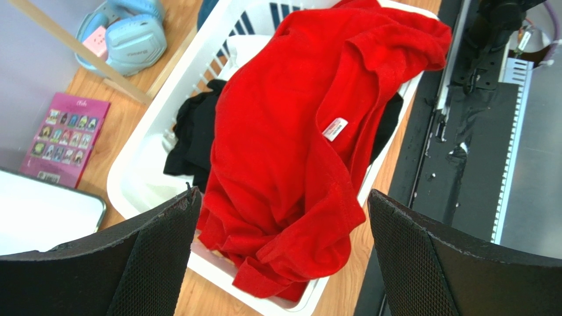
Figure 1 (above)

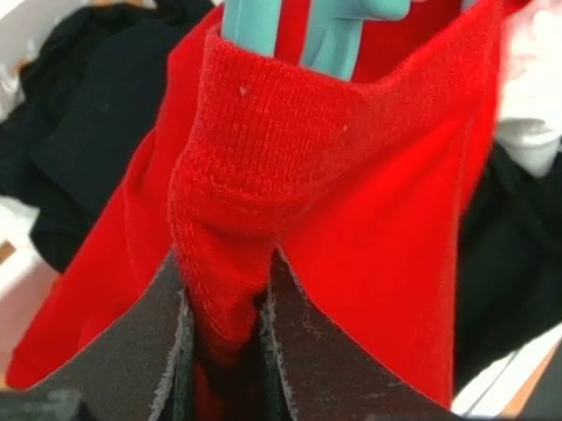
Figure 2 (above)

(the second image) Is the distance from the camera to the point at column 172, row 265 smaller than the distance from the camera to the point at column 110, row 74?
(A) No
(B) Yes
B

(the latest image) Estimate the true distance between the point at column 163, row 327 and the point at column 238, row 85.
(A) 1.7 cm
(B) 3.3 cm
B

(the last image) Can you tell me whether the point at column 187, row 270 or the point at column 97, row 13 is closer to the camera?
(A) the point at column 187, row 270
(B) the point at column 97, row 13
A

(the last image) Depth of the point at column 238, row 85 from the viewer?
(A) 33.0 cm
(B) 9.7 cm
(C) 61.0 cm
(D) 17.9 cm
B

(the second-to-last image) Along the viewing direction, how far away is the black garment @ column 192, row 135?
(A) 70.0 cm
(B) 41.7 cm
B

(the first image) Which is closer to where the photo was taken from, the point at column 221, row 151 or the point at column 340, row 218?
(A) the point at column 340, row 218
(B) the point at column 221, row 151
A

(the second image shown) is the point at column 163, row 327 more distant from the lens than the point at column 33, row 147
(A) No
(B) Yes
A

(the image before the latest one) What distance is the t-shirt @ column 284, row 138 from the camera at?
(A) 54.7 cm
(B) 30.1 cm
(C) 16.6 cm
B

